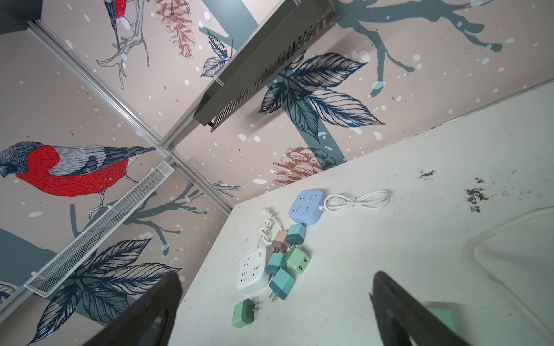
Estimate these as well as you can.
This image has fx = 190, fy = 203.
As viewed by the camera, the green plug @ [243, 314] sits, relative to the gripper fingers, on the left.
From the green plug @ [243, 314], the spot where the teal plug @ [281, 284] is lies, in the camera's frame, 8.4 centimetres right, 6.8 centimetres up and 1.0 centimetres back.
